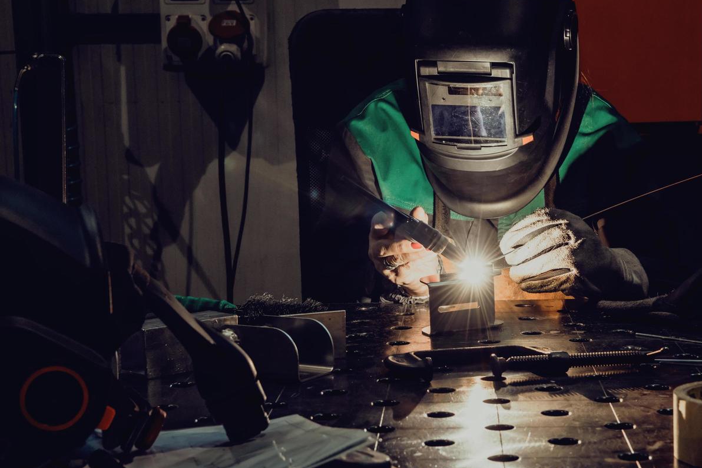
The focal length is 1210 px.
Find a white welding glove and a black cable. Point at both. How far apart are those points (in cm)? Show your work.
White welding glove: pixel (570, 259), depth ≈ 199.5 cm
Black cable: pixel (246, 176), depth ≈ 311.1 cm
Gap across the image ≈ 73.9 cm
Depth gap = 311.1 − 199.5 = 111.6 cm
Total distance = √(gap across the image² + depth gap²) = √(73.9² + 111.6²) = 133.8 cm
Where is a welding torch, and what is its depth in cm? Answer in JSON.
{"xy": [410, 226], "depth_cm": 189.2}
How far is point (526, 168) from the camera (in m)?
2.25
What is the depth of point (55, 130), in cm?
139.2
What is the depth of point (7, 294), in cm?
118.1
